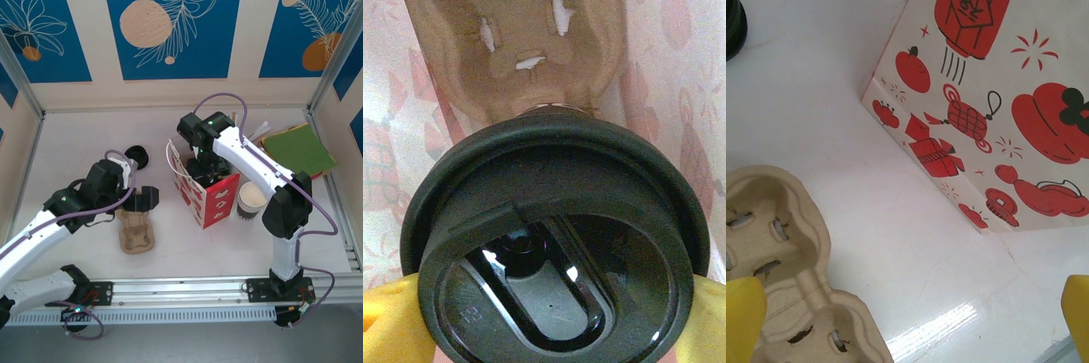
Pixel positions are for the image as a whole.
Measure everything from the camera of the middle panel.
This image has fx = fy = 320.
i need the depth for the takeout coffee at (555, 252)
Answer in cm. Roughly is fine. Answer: 7 cm.
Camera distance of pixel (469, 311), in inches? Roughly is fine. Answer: 3 in.
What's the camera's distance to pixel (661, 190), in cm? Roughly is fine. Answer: 8 cm.
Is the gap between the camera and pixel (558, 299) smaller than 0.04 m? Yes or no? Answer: No.
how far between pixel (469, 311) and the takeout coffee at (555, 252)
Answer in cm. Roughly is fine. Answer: 3 cm.
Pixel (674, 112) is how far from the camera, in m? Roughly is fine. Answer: 0.15 m.
